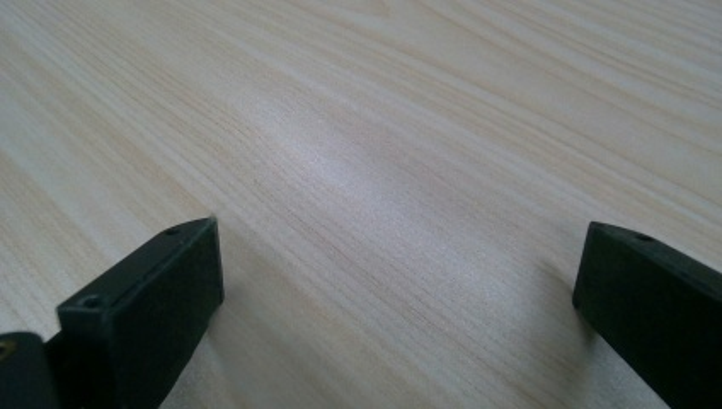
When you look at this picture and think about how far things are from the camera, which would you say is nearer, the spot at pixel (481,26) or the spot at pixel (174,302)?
The spot at pixel (174,302).
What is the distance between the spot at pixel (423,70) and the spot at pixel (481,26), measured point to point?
Approximately 3.5 centimetres.
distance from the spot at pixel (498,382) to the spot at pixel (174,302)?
Approximately 7.5 centimetres.
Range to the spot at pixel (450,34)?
Approximately 14.6 centimetres.
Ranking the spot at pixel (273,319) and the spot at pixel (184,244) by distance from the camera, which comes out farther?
The spot at pixel (273,319).
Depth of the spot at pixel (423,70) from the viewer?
Approximately 13.7 centimetres.
